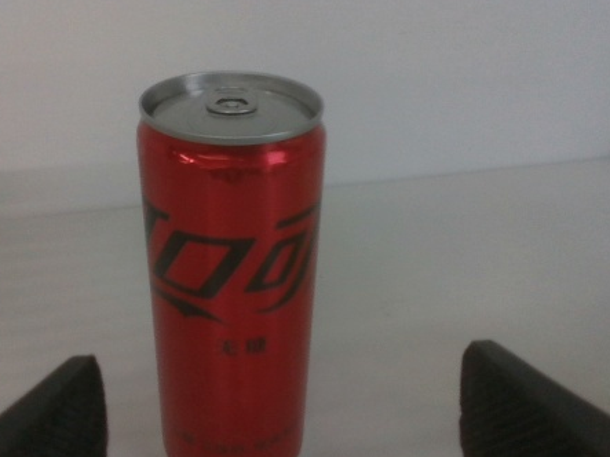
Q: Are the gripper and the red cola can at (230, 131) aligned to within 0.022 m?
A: no
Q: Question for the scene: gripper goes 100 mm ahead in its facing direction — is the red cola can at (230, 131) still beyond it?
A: no
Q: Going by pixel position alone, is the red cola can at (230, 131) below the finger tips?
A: no
